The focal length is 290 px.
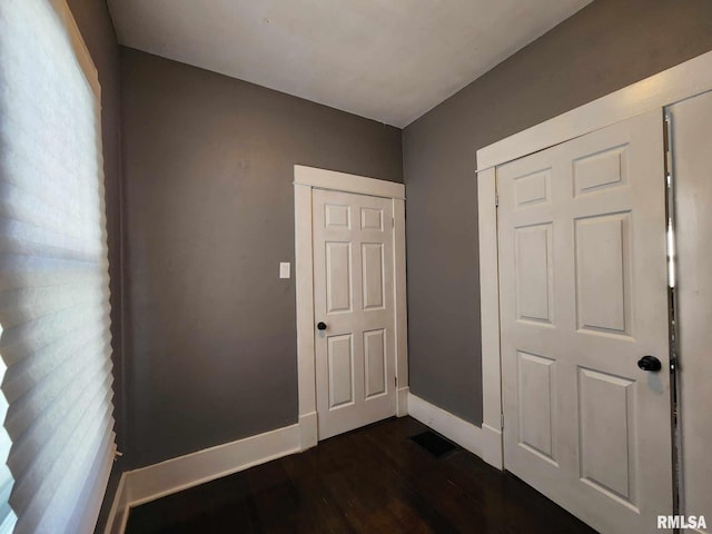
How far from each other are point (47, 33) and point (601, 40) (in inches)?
86.0

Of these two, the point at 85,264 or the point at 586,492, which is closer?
the point at 85,264

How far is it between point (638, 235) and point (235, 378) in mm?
2369

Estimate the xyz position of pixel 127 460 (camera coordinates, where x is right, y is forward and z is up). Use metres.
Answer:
(-1.29, 1.67, -1.09)

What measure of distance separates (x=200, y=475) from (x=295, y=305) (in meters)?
1.20

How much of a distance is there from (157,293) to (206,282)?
27 centimetres

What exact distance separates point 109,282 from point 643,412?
256 cm

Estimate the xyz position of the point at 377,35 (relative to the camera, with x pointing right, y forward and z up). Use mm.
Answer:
(123, 1672, 1316)

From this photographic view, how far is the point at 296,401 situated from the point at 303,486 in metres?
0.53

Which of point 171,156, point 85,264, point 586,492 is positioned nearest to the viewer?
point 85,264

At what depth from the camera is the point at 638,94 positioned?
1329mm

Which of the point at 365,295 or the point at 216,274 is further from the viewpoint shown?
the point at 365,295

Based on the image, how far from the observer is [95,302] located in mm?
1140

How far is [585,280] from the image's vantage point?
59.8 inches

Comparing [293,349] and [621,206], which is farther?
[293,349]

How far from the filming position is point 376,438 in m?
2.30

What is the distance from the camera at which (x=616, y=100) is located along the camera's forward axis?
1392 mm

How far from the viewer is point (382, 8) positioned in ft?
4.92

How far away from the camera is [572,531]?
147cm

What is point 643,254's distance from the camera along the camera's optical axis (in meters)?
1.32

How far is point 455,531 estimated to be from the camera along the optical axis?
148 cm

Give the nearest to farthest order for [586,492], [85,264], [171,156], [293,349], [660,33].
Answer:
1. [85,264]
2. [660,33]
3. [586,492]
4. [171,156]
5. [293,349]

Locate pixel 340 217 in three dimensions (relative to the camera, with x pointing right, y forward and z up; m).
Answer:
(-0.12, 2.39, 0.40)
